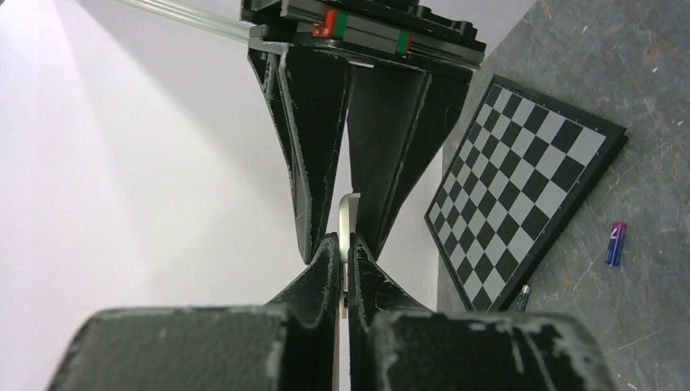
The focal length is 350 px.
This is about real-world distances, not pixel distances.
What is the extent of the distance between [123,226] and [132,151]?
136 millimetres

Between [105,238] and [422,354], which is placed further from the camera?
[105,238]

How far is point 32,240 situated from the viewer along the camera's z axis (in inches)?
21.57

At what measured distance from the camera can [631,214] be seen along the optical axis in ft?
1.130

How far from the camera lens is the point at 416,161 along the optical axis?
0.454 feet

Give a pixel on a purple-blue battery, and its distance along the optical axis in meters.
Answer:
(616,243), 0.345 meters

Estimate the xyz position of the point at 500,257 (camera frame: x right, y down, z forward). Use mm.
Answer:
(209, 86, 489)

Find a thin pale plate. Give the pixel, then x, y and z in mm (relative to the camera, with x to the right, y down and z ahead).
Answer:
(348,218), at (-1, 9, 137)

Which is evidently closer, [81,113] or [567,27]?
[567,27]

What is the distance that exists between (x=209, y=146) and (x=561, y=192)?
0.584 m

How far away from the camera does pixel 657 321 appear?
0.300 meters

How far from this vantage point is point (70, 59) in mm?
641

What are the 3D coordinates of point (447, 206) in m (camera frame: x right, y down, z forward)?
(0.185, 0.019, 0.670)

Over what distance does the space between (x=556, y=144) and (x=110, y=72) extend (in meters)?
0.762

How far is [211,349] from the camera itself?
0.032 m

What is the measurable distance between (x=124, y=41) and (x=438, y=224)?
709 millimetres

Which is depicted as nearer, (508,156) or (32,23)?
(508,156)

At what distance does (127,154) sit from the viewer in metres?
0.622

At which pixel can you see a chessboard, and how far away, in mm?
[521,187], 482 mm

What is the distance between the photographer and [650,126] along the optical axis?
348 millimetres
